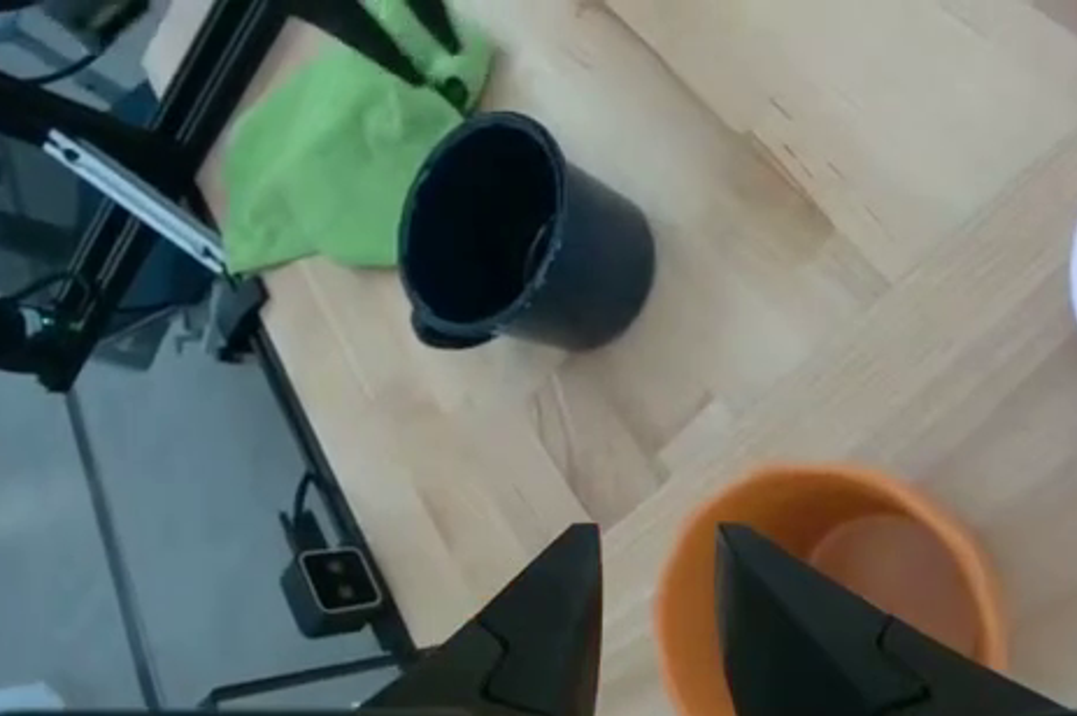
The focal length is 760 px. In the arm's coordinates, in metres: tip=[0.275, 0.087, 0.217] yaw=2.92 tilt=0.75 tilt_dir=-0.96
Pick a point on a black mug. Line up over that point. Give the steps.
Black mug: pixel (487, 208)
Spot straight below the gripper: (927, 531)
Offset right in the picture ≈ -0.194 m
Offset up in the picture ≈ 0.156 m
Picture right, in the arm's axes = (cos(yaw), sin(yaw)) = (cos(2.92), sin(2.92)) = (-0.976, 0.220)
Picture up, in the arm's axes = (-sin(yaw), cos(yaw)) = (-0.220, -0.976)
Move = offset right × picture right + offset up × picture up = -0.194 × (-0.976, 0.220) + 0.156 × (-0.220, -0.976) = (0.155, -0.195) m
Goal = tip + move = (0.275, 0.087) + (0.155, -0.195) = (0.430, -0.108) m
Length of the move = √(0.155² + (-0.195)²) = 0.249 m
Already lined up (within 0.02 m)? 0.249 ≥ 0.02, so no
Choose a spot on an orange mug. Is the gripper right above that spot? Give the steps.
Orange mug: pixel (924, 577)
Spot straight below the gripper: (927, 531)
Offset right in the picture ≈ -0.001 m
Offset up in the picture ≈ -0.016 m
Picture right, in the arm's axes = (cos(yaw), sin(yaw)) = (cos(2.92), sin(2.92)) = (-0.976, 0.220)
Picture up, in the arm's axes = (-sin(yaw), cos(yaw)) = (-0.220, -0.976)
Move = offset right × picture right + offset up × picture up = -0.001 × (-0.976, 0.220) + (-0.016) × (-0.220, -0.976) = (0.004, 0.015) m
Goal = tip + move = (0.275, 0.087) + (0.004, 0.015) = (0.279, 0.102) m
Length of the move = √(0.004² + 0.015²) = 0.016 m
Lined up (within 0.02 m)? 0.016 < 0.02, so yes
